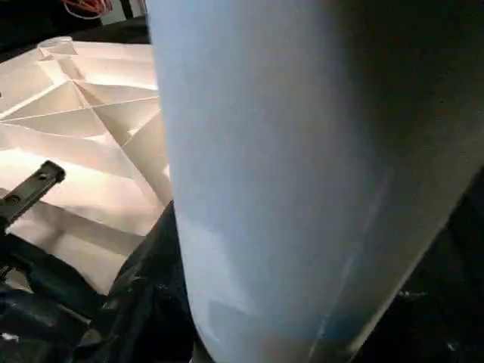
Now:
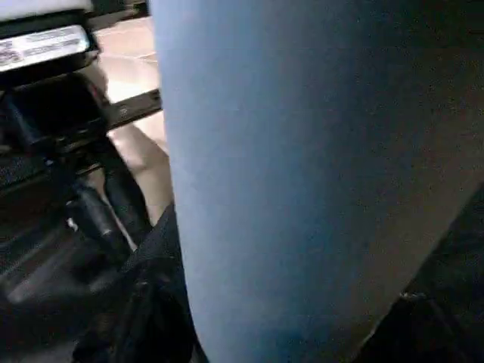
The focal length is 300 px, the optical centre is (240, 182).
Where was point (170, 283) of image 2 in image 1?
on the gripper
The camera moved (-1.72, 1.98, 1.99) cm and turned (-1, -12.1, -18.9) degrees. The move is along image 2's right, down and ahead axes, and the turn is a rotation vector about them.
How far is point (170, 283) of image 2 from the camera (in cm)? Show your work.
Same point in image 1: it moves with the camera, so can't triangulate
Estimated depth: about 7.1 cm
